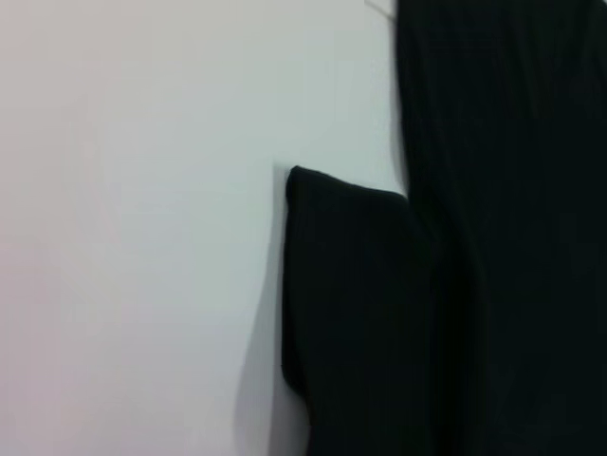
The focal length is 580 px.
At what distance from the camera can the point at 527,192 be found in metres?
0.38

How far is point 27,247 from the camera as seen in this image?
0.592 ft

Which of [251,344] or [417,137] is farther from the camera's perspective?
[417,137]

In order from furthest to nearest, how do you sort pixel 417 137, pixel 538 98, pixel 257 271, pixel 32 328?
1. pixel 538 98
2. pixel 417 137
3. pixel 257 271
4. pixel 32 328

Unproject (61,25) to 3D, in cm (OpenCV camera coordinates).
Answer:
(-9.0, -7.8, 22.2)

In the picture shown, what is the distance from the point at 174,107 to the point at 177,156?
23 millimetres

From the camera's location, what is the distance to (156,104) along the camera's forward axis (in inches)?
9.16

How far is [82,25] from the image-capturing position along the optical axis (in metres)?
0.23

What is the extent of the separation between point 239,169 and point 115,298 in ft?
0.26

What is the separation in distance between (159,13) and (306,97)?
0.258ft

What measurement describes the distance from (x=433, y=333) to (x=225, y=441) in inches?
4.70

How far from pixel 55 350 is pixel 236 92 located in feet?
0.46

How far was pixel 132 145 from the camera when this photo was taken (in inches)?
8.56

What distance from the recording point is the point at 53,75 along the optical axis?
211 mm

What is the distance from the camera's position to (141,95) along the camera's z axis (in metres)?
0.23

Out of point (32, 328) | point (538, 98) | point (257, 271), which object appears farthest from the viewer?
point (538, 98)

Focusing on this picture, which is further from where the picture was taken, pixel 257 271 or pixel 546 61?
pixel 546 61

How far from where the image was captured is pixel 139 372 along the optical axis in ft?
0.60

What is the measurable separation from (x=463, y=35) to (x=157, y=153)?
28.1 cm

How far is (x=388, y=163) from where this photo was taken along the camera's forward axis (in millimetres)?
306

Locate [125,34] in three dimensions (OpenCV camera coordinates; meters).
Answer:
(-0.070, -0.080, 0.239)

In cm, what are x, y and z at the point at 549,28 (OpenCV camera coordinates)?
(22.5, -18.0, 52.0)

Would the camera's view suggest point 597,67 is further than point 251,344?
Yes
